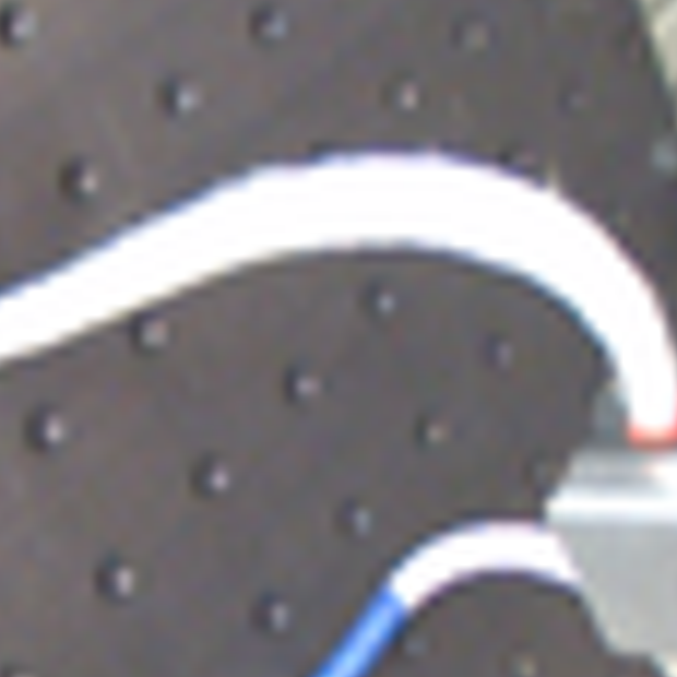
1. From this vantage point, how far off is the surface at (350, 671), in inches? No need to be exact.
10 inches
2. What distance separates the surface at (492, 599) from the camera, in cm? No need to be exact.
29 centimetres
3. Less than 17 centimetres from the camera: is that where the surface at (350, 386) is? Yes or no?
no
